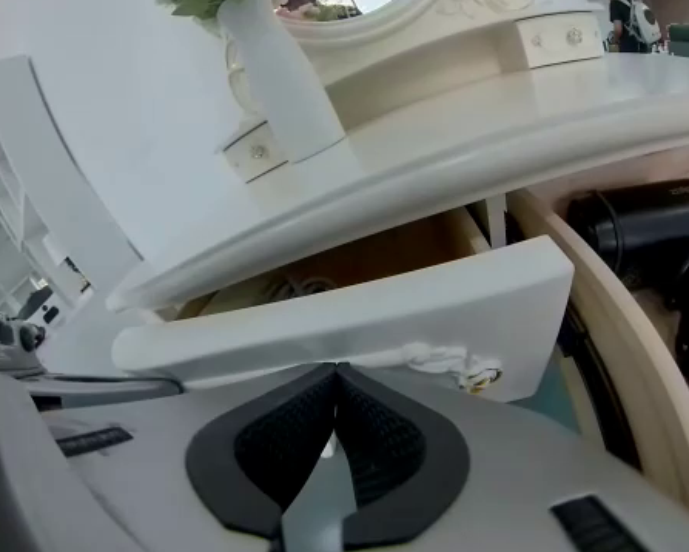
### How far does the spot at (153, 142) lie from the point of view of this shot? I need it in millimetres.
481 millimetres.

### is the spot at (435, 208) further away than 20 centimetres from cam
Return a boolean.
False

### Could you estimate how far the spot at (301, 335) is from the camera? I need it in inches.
4.6 inches.

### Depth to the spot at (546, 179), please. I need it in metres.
0.088 metres.

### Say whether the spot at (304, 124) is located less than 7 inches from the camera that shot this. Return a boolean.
False

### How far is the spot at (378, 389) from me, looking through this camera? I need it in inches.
3.4 inches.

